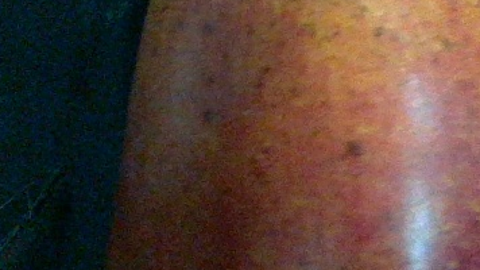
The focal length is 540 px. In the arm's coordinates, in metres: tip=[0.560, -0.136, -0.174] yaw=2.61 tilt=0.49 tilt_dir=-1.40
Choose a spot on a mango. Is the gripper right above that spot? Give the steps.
Mango: at (329, 143)
Where the gripper would land: (290, 187)
Gap right in the picture ~ 0.013 m
Gap up in the picture ~ 0.021 m
Picture right, in the arm's axes = (cos(yaw), sin(yaw)) = (cos(2.61), sin(2.61)) = (-0.862, 0.507)
Picture up, in the arm's axes = (-sin(yaw), cos(yaw)) = (-0.507, -0.862)
Move = gap right * picture right + gap up * picture up = 0.013 * (-0.862, 0.507) + 0.021 * (-0.507, -0.862) = (-0.022, -0.012) m
Target = tip + move = (0.560, -0.136) + (-0.022, -0.012) = (0.538, -0.148) m
Distance to move = sqrt((-0.022)**2 + (-0.012)**2) = 0.025 m
Lined up (within 0.02 m)? 0.025 >= 0.02, so no
